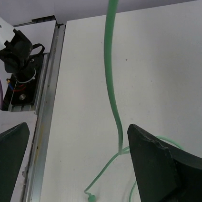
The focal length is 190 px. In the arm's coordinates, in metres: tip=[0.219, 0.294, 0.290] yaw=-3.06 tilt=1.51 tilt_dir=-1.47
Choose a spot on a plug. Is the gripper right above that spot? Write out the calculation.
Plug: pixel (90, 198)
Where the gripper would land: (104, 194)
Gap right in the image ≈ -0.029 m
Gap up in the image ≈ -0.007 m
Image right, in the arm's axes = (cos(yaw), sin(yaw)) = (cos(-3.06), sin(-3.06)) = (-0.997, -0.082)
Image up, in the arm's axes = (-sin(yaw), cos(yaw)) = (0.082, -0.997)
Move = gap right · image right + gap up · image up = -0.029 · (-0.997, -0.082) + (-0.007) · (0.082, -0.997) = (0.028, 0.009) m
New position = tip + move = (0.219, 0.294) + (0.028, 0.009) = (0.247, 0.303) m
Length of the move = √(0.028² + 0.009²) = 0.029 m
Lined up (within 0.02 m)? 0.029 ≥ 0.02, so no
